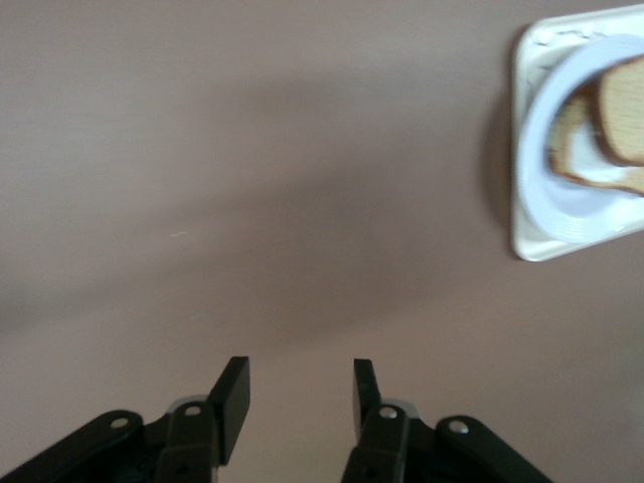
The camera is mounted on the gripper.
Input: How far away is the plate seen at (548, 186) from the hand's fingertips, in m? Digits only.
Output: 0.425
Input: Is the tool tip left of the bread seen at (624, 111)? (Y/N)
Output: Y
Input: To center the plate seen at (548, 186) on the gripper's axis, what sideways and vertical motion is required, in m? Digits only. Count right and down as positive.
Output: (0.275, -0.106)
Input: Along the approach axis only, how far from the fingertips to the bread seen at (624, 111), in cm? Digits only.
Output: 24.3
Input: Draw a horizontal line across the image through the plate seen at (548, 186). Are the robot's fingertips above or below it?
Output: below
